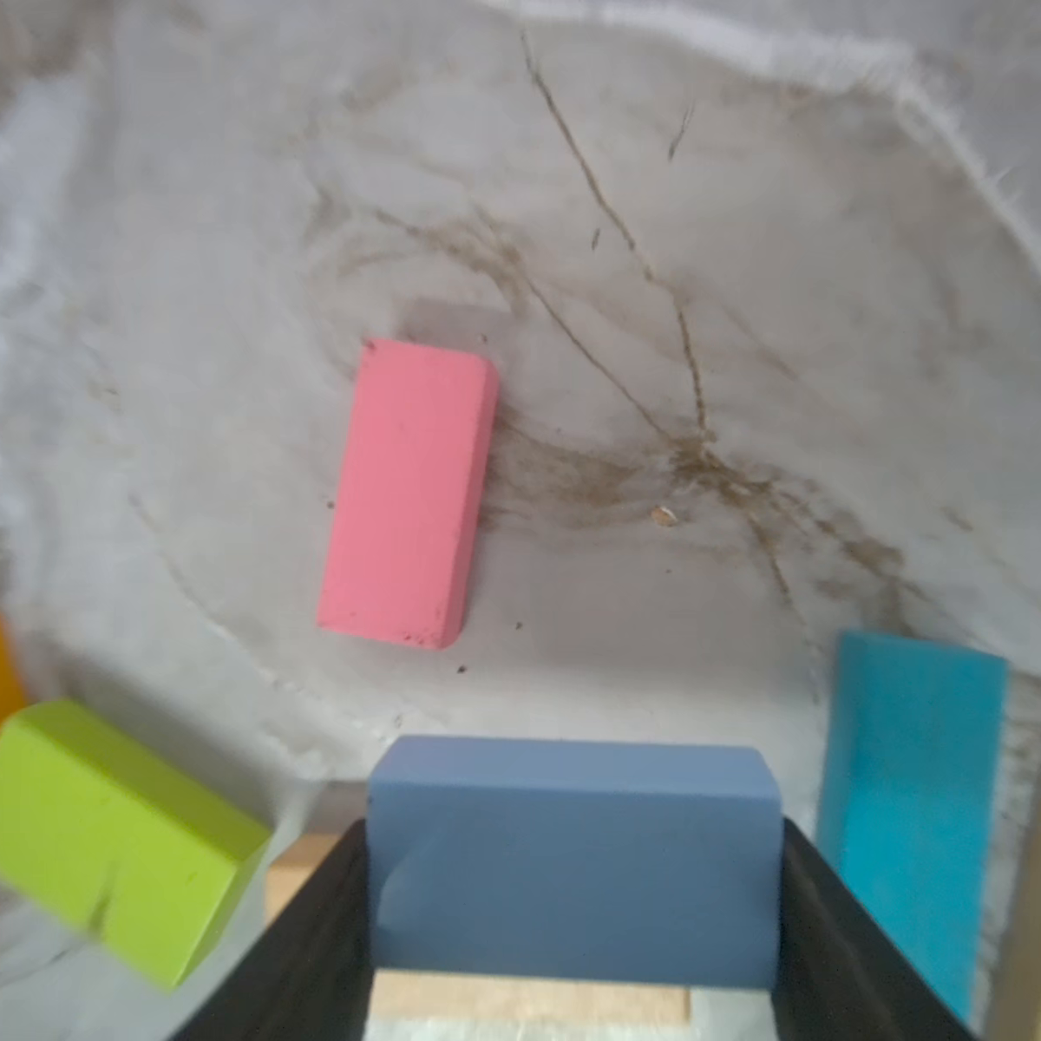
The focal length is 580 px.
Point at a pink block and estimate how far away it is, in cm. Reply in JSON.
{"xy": [406, 495], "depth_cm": 12.6}
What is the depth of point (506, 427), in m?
0.14
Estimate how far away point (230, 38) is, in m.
0.15
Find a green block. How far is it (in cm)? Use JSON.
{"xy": [105, 838], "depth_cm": 12.5}
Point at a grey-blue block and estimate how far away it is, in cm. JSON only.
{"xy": [572, 856], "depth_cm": 8.2}
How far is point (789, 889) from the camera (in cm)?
8.2
